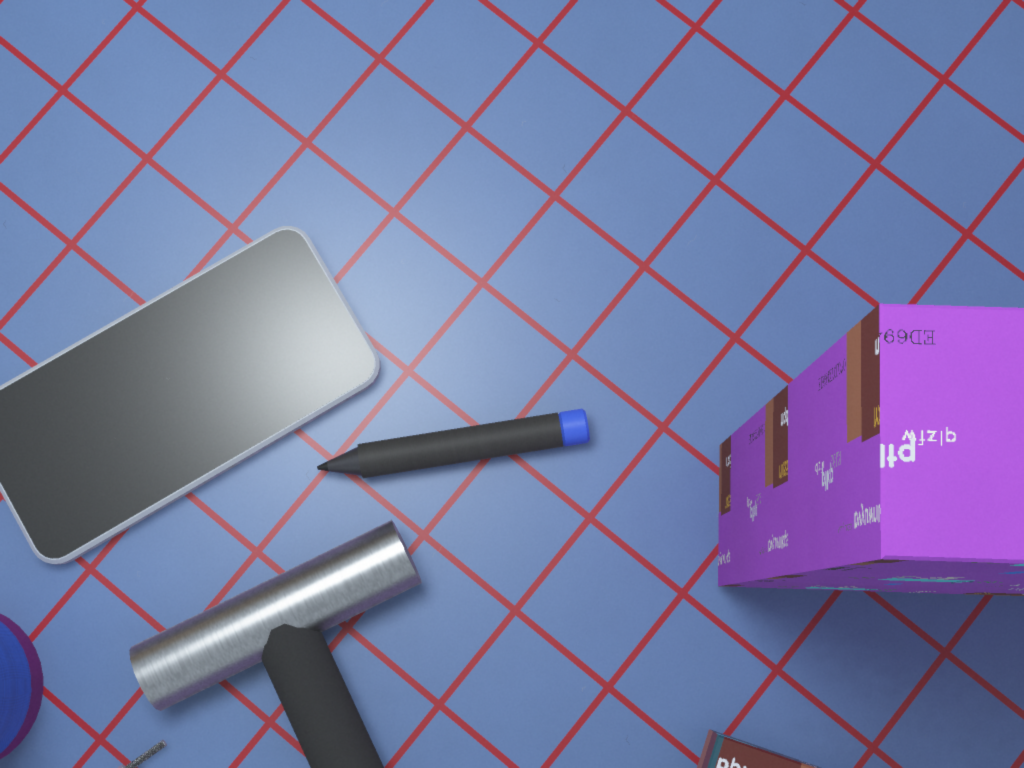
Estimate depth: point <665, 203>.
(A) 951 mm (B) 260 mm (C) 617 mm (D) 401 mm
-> C
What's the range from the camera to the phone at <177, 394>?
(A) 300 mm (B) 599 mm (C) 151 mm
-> B
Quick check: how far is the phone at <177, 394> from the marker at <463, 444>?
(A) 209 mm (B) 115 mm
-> B
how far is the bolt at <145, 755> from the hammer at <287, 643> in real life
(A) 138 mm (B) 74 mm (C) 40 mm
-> B
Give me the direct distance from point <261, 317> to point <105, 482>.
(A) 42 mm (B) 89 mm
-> B
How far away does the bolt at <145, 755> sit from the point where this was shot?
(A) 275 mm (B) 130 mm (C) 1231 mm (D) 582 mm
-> D
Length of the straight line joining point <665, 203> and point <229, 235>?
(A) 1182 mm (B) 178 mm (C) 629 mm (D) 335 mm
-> B
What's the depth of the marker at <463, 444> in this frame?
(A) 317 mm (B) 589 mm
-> B
